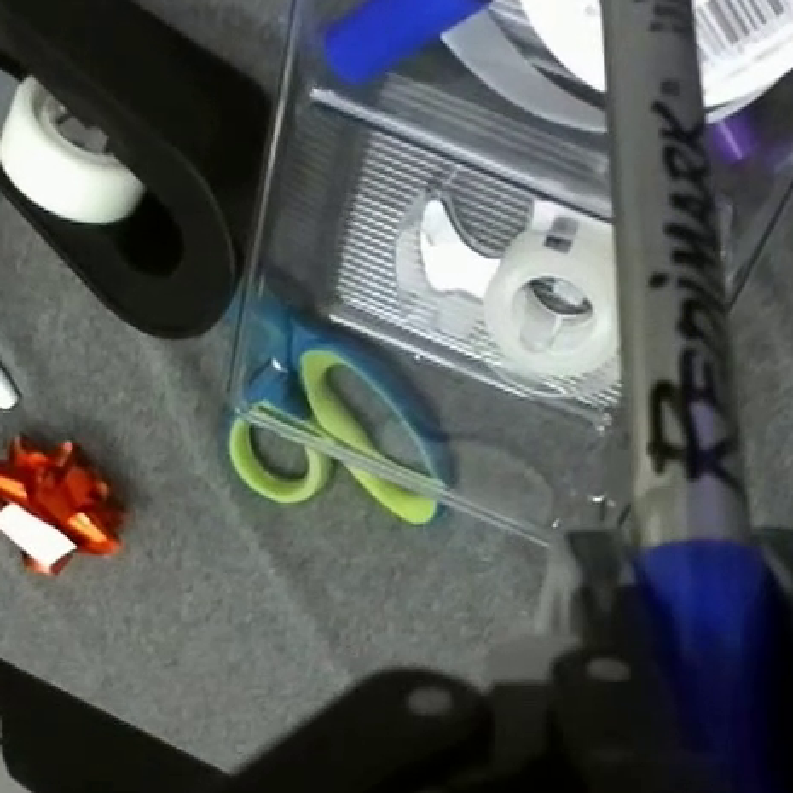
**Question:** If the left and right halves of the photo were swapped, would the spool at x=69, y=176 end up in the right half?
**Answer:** yes

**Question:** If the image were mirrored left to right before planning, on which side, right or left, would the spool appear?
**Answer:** right

